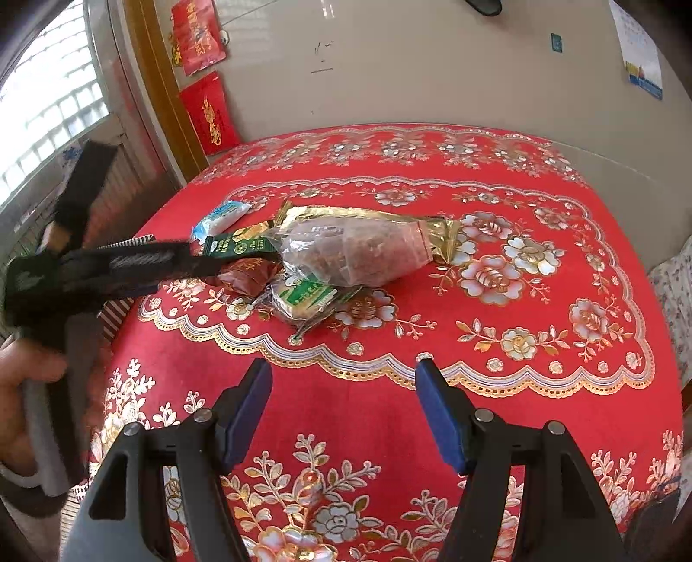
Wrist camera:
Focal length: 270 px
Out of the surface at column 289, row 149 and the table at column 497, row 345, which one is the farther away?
The farther one is the surface at column 289, row 149.

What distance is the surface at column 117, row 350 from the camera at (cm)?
Somewhere near 22.2cm.

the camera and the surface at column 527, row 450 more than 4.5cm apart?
yep

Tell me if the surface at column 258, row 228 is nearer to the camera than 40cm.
yep

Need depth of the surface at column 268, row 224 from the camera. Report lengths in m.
It's about 0.273m away.

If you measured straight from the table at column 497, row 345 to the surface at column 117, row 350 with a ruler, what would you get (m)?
Approximately 0.377m.

